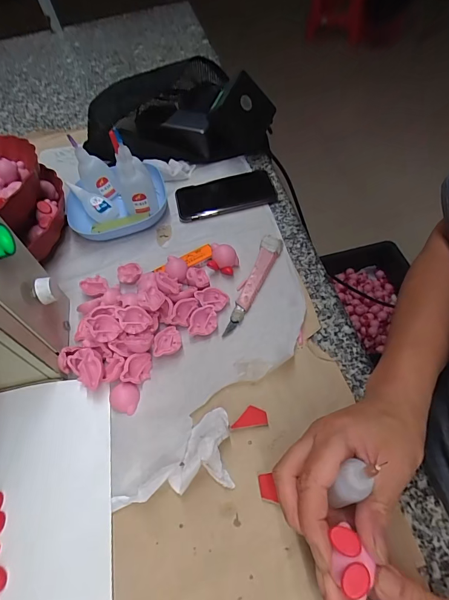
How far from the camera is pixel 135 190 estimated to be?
0.469 meters

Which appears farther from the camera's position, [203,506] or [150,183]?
[150,183]

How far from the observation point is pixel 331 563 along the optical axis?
20.2 centimetres

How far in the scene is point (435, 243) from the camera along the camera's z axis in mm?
361

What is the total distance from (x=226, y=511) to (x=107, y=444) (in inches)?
4.91

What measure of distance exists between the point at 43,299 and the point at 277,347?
9.22 inches

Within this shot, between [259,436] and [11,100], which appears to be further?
[11,100]

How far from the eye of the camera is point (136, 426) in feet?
1.094

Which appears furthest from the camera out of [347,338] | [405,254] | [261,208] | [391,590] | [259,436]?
[405,254]

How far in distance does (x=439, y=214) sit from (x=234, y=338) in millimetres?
1119

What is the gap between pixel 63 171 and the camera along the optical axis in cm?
61.4

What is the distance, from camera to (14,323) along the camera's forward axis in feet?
0.979

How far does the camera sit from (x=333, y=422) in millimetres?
243

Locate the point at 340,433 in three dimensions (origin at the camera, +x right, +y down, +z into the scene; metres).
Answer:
(0.077, 0.089, 0.233)

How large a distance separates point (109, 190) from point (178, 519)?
43.3 cm

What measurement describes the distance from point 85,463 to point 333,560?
0.728 ft

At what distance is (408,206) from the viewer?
1120 mm

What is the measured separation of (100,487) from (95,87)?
846 mm

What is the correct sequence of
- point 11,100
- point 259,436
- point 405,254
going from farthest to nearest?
point 405,254
point 11,100
point 259,436

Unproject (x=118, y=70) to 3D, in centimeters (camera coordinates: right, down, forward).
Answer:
(-25.8, -55.6, 85.0)

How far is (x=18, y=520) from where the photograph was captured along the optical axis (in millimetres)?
286

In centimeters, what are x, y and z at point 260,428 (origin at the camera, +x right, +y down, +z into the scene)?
(3.3, 11.7, 31.9)

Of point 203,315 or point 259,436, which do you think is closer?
point 259,436
